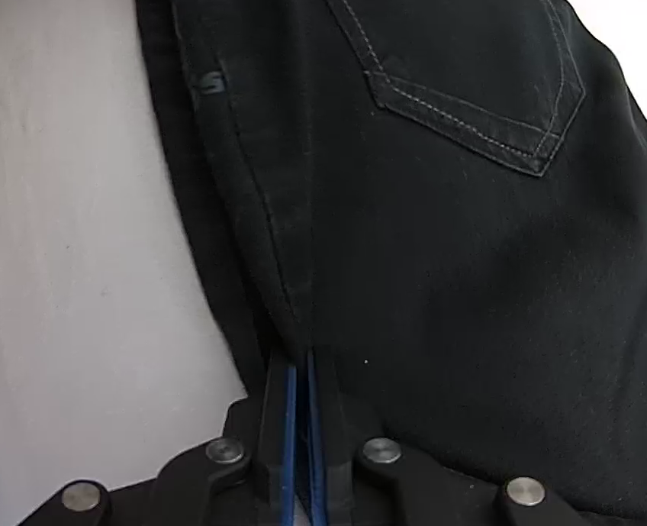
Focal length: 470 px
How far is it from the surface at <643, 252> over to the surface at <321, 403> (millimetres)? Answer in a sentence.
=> The distance from the surface at <643, 252> to the surface at <321, 403> is 159 millimetres.
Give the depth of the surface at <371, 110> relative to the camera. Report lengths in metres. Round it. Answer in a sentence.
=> The surface at <371, 110> lies at roughly 0.15 metres from the camera.
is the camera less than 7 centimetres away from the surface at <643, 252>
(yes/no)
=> no
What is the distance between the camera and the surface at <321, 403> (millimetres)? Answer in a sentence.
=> The depth of the surface at <321, 403> is 92 millimetres.
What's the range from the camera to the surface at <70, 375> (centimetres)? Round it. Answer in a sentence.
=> The surface at <70, 375> lies at roughly 11 centimetres from the camera.
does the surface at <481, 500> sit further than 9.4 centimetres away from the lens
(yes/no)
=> no
